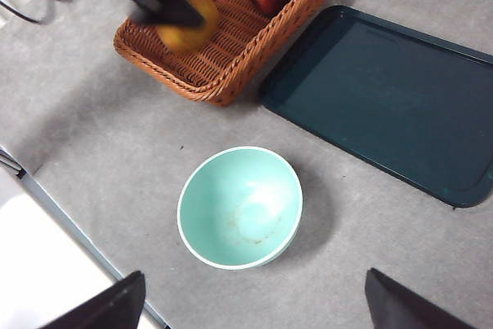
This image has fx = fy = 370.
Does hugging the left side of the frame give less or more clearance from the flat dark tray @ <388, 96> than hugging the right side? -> more
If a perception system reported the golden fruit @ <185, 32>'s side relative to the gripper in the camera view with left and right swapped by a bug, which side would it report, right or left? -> right
